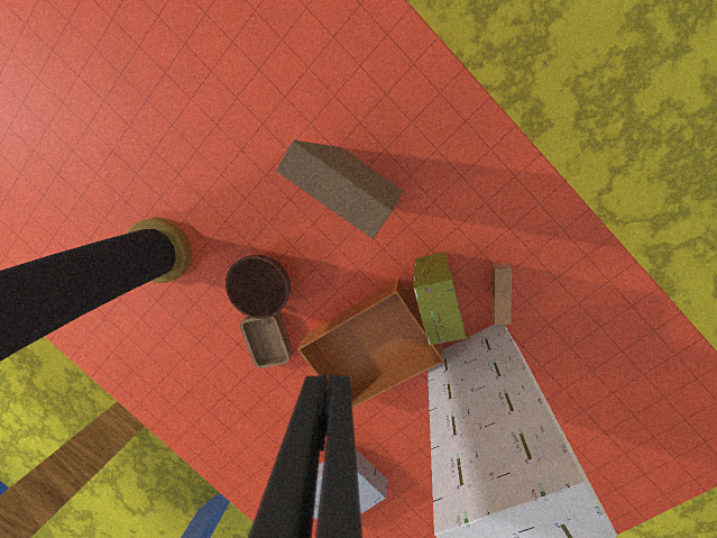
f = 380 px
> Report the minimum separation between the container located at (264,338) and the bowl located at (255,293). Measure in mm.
8
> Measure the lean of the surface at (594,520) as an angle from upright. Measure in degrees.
90
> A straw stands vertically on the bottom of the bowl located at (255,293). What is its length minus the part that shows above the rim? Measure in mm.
39
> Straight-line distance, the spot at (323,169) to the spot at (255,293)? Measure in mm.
287
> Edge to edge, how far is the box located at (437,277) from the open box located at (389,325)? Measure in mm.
12
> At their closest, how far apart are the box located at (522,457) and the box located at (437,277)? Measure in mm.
55
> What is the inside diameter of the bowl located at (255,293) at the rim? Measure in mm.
78
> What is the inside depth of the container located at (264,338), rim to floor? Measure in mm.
16
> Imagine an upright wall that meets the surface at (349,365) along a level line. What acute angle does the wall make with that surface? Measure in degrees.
90
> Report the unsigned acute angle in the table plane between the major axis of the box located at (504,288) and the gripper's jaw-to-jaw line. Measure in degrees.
85
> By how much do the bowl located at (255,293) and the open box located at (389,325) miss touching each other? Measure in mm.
52
